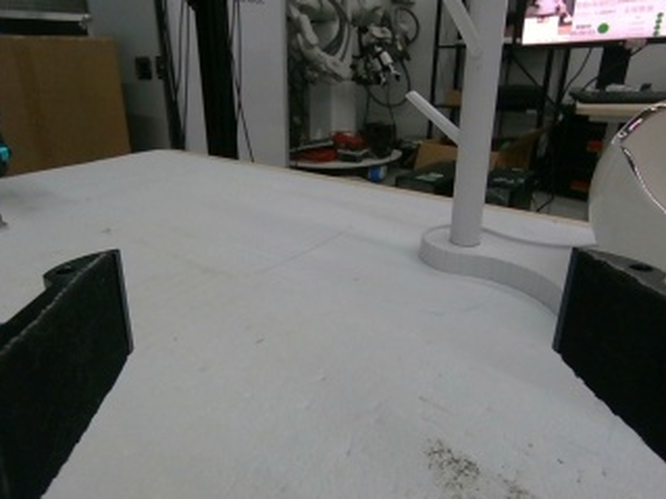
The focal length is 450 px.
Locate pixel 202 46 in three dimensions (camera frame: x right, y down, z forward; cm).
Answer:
(-40.5, -63.1, 137.0)

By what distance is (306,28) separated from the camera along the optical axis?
2.726 meters

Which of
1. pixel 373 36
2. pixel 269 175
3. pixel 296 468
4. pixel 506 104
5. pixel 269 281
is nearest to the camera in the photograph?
pixel 296 468

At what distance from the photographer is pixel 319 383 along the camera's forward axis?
0.655 ft

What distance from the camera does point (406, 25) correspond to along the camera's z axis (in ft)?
10.503

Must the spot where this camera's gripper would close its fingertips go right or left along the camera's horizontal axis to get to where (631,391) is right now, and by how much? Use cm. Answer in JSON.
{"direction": "right", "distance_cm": 5.2}

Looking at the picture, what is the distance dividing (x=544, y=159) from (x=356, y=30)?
1438mm

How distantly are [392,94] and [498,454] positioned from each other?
3426 millimetres

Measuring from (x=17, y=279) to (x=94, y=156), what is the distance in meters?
1.856

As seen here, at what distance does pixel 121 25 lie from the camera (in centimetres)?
207.6

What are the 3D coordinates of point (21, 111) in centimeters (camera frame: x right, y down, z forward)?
(-120.4, -53.7, 163.9)

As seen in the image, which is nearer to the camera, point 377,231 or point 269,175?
point 377,231

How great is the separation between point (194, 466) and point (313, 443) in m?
0.044

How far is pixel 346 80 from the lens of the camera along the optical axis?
303.6 centimetres

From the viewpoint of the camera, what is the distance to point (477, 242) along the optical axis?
315 mm

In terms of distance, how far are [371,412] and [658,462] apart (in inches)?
3.89

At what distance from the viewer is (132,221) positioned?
39.9 cm

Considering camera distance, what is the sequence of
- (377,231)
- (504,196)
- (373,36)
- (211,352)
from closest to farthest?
(211,352)
(377,231)
(504,196)
(373,36)

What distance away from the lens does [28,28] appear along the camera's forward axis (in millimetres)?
1878

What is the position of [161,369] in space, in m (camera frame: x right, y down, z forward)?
(-0.081, 0.056, 0.206)

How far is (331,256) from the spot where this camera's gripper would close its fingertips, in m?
0.215

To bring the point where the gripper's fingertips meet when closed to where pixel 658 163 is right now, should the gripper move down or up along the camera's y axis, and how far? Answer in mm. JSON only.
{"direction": "up", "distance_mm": 52}

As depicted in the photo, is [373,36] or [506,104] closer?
[506,104]

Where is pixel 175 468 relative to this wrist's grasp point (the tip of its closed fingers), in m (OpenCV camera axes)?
(-0.055, 0.072, 0.043)

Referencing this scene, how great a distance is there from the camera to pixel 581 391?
19.8 centimetres

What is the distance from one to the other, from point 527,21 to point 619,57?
29.8cm

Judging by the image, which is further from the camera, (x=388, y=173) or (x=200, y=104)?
(x=388, y=173)
